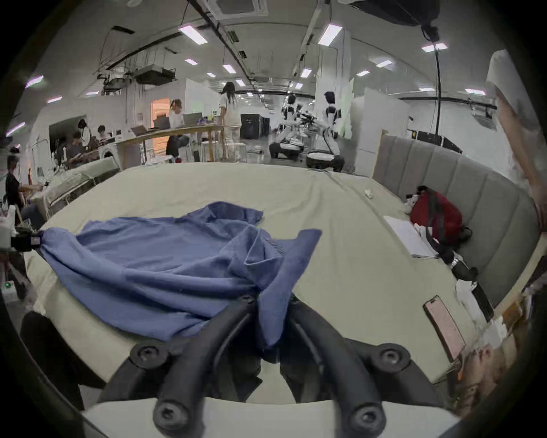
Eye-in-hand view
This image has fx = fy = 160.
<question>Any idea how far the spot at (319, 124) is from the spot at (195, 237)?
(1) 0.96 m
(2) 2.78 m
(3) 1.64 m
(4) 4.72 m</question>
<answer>2</answer>
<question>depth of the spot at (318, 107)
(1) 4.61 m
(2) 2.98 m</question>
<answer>1</answer>
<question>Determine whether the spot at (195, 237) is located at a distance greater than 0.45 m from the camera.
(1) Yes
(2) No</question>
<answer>2</answer>
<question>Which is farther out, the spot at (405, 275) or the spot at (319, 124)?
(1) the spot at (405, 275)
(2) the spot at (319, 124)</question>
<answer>2</answer>
